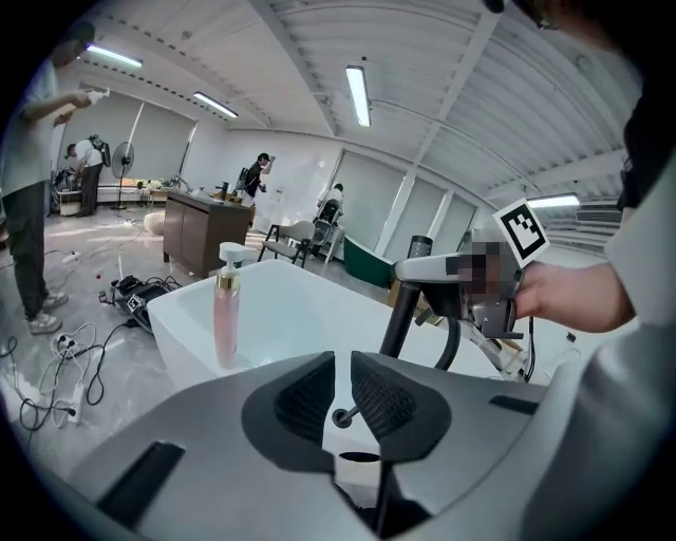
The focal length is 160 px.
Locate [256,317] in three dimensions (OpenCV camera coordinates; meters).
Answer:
(-0.447, 0.239, 0.772)

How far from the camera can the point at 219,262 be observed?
1.214 metres

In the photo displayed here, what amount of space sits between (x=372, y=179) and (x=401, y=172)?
28.09 inches

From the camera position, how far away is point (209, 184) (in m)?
3.850

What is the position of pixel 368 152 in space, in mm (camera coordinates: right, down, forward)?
(627, -2771, 3172)

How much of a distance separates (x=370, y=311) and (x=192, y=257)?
146.4cm

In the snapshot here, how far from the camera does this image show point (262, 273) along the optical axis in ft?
2.699

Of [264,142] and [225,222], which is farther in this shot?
[264,142]

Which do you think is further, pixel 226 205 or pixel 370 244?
pixel 370 244

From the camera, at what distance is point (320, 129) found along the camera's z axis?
301.5 cm

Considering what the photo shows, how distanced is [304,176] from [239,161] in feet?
7.353

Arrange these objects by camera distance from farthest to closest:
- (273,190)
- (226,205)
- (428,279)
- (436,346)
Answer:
1. (273,190)
2. (226,205)
3. (436,346)
4. (428,279)

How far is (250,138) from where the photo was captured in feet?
11.319

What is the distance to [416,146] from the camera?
2532mm

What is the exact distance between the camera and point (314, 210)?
368.9 cm

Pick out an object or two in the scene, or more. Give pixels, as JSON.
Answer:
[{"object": "hose", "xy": [456, 341]}]

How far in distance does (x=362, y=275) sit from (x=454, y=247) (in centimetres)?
237.0

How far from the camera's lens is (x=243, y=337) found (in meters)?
0.705
